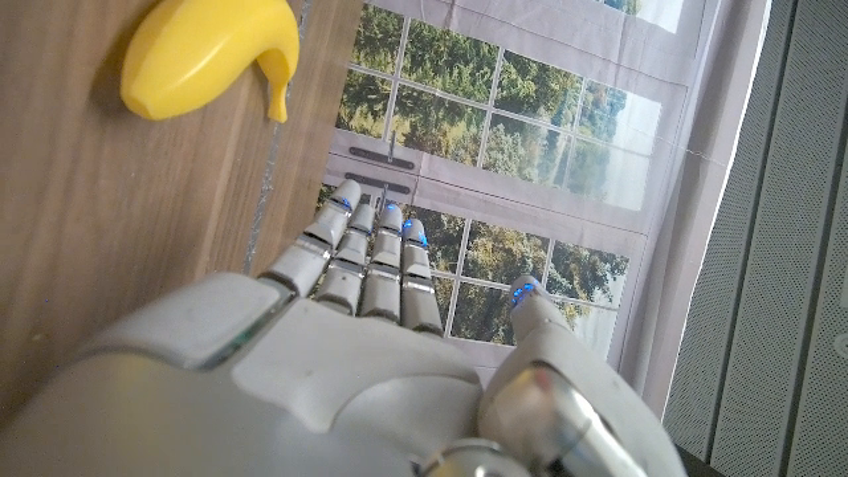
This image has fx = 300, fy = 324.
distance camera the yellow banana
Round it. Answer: 0.12 m
